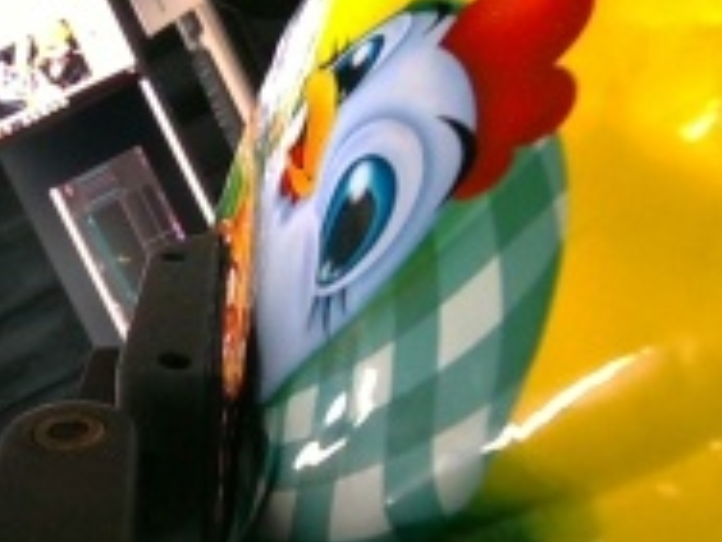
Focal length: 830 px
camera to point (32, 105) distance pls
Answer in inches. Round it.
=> 71
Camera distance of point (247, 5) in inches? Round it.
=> 48
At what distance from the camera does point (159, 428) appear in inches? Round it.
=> 4
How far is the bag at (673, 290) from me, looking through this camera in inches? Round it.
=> 2
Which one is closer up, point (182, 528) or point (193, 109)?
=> point (182, 528)
